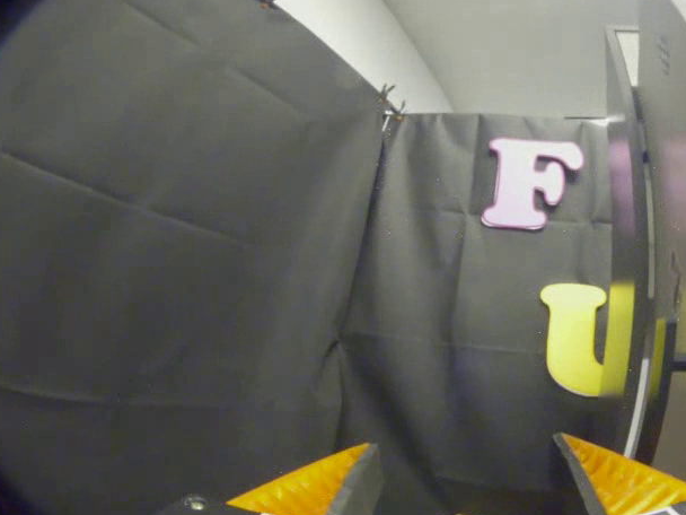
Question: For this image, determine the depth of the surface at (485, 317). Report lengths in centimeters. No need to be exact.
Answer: 83 centimeters

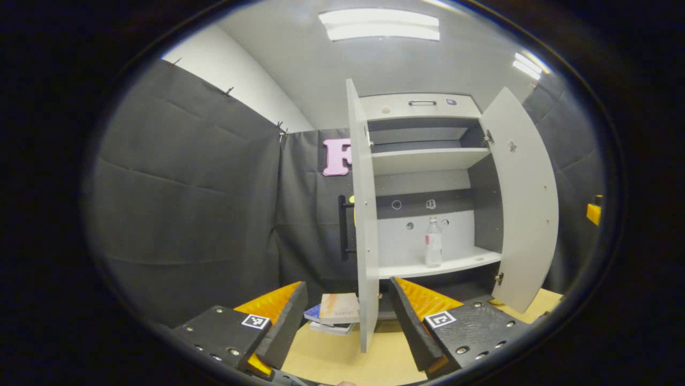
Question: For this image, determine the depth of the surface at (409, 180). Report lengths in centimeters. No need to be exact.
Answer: 86 centimeters

